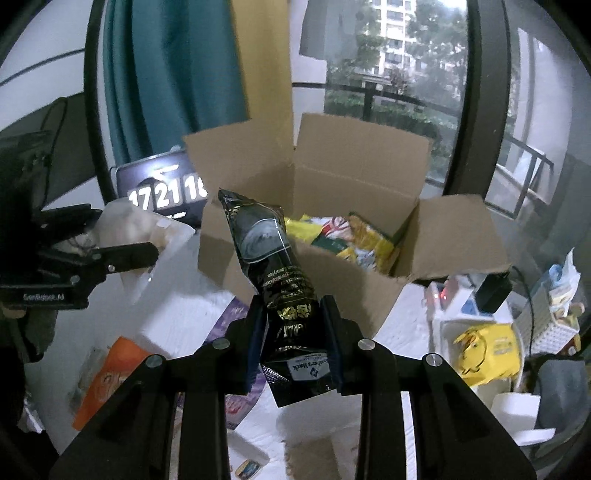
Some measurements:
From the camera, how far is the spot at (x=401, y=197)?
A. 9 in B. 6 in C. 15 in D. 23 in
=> C. 15 in
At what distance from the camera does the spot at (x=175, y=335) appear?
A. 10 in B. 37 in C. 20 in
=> A. 10 in
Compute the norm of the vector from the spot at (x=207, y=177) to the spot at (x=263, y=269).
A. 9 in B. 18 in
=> A. 9 in
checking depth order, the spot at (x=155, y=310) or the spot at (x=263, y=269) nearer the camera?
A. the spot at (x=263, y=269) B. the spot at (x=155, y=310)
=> A. the spot at (x=263, y=269)
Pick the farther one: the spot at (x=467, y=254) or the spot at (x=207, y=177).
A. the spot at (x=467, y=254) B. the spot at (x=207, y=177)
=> B. the spot at (x=207, y=177)
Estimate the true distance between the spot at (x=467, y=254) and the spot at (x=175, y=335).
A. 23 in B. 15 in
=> B. 15 in
